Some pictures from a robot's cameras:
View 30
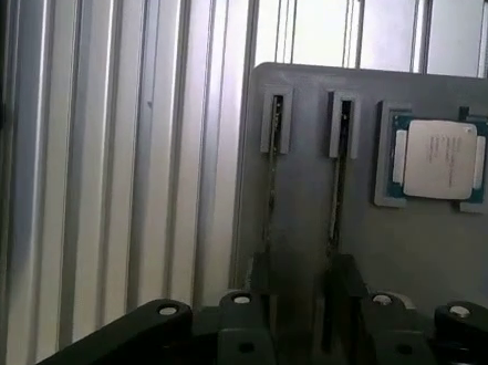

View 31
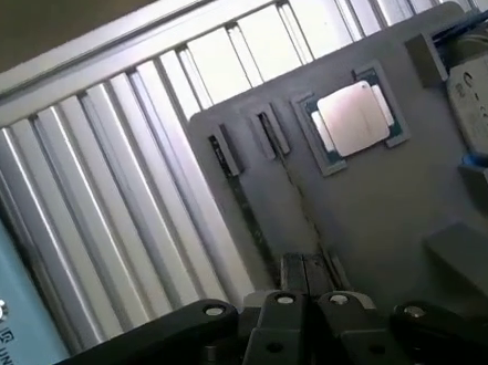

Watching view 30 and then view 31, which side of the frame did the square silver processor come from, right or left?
right
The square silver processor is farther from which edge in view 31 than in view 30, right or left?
right
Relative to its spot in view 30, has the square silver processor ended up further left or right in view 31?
left
